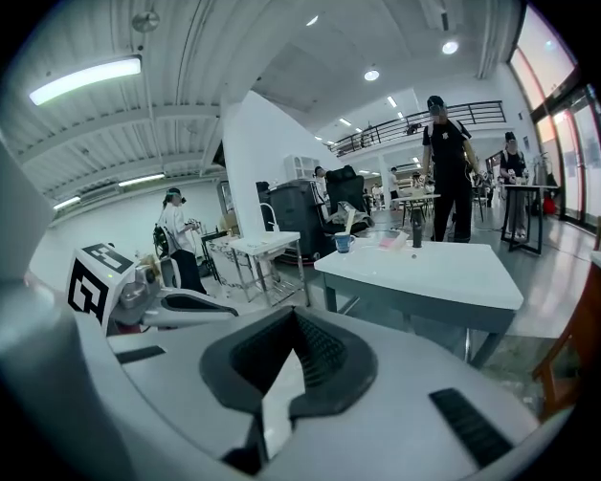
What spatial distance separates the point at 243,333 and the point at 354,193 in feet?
6.338

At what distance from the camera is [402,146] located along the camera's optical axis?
4059 millimetres

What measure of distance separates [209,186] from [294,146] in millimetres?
2955

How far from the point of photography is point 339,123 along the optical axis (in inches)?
218.12

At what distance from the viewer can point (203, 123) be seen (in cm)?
183.9

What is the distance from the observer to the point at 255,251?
1.039 metres

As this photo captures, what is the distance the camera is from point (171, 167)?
2.897 meters

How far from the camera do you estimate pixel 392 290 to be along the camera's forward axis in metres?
0.407

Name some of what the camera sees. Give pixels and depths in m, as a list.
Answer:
- cup (343, 241): 0.666 m

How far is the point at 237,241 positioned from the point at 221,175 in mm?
3860

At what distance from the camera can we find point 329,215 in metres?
1.982

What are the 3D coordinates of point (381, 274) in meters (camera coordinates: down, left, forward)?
(0.116, -0.270, 0.445)

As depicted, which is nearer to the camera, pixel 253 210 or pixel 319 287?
pixel 319 287

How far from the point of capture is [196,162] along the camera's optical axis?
3149 mm

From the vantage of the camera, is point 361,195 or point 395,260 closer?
point 395,260

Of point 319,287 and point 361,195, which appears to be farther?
point 361,195

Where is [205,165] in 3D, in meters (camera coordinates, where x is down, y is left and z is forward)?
(-1.960, 2.496, 3.138)

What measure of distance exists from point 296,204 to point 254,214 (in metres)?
0.561
